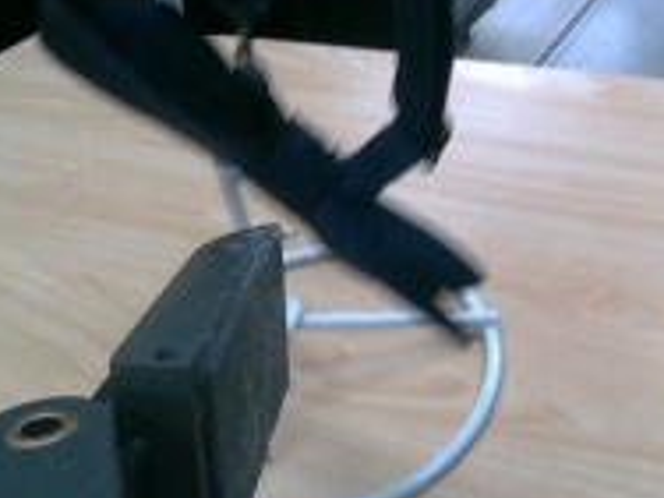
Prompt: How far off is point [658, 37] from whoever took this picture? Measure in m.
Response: 1.779 m

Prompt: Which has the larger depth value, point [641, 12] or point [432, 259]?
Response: Point [641, 12]

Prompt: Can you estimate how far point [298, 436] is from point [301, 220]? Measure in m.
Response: 0.115 m

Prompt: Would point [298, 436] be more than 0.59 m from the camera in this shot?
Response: No

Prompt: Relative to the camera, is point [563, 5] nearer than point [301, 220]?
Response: No

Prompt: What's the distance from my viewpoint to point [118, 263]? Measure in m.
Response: 0.370 m

